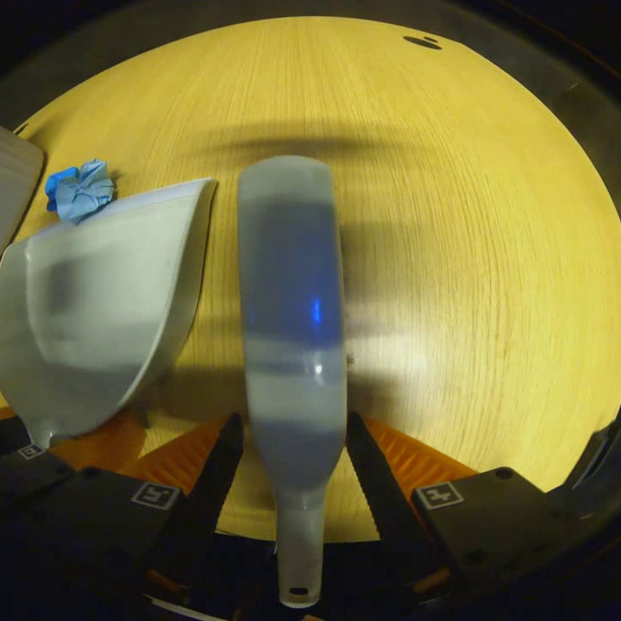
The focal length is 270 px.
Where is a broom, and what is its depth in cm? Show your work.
Location: (290, 346)
Opposite edges: (245, 385), (346, 379)
Size in pixels = √((346 − 245)² + (385 − 379)²) = 101 px
Physical size ≈ 4.2 cm
Distance from the camera = focal length × physical size ÷ size in pixels = 270 × 4.2 ÷ 101 = 11.2 cm
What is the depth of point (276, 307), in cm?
10.4
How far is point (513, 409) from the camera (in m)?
0.13
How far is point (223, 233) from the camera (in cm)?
14.2
